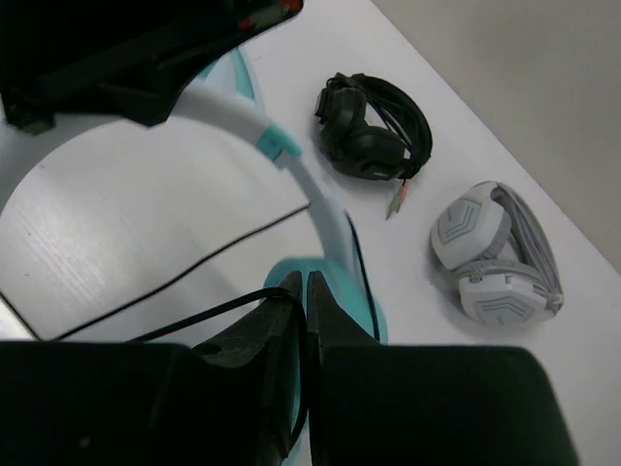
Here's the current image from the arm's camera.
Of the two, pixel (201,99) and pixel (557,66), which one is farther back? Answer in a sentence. Of the two, pixel (201,99) and pixel (557,66), the farther is pixel (557,66).
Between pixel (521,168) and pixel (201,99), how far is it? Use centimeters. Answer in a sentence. Measured in 3D, the distance from pixel (201,99) to pixel (521,168) is 63.9 cm.
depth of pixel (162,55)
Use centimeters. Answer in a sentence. Looking through the camera, pixel (162,55) is about 11.6 cm away.
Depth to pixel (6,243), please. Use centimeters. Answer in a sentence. Along the camera's viewing axis, pixel (6,243) is 30.9 cm out.
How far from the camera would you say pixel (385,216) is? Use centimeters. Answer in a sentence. Relative to the camera, pixel (385,216) sits at a depth of 49.3 cm.
